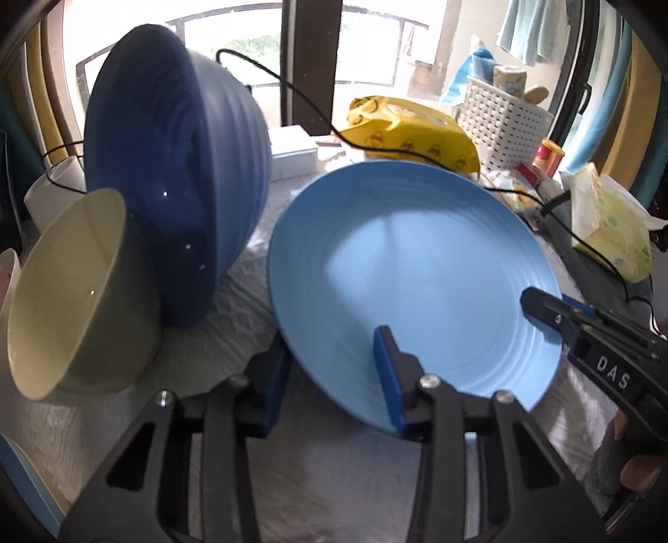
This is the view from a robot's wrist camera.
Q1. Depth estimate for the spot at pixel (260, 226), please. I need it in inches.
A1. about 7.3 inches

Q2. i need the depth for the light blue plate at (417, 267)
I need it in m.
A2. about 0.157 metres

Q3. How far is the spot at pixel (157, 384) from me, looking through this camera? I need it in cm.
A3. about 10.8 centimetres

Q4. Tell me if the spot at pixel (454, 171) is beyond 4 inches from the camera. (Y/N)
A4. Y

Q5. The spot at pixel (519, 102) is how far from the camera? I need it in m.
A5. about 0.173 metres

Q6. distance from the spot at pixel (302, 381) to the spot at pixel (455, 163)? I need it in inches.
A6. about 8.8 inches

